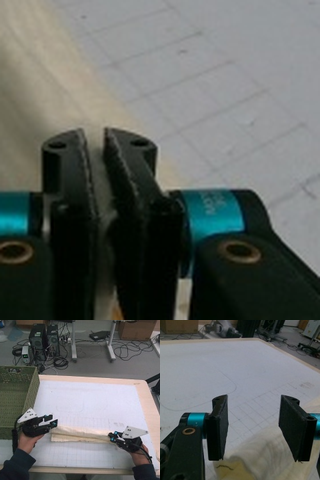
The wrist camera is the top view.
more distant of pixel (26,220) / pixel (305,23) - pixel (305,23)
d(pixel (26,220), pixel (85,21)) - 149 mm
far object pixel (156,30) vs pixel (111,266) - pixel (156,30)
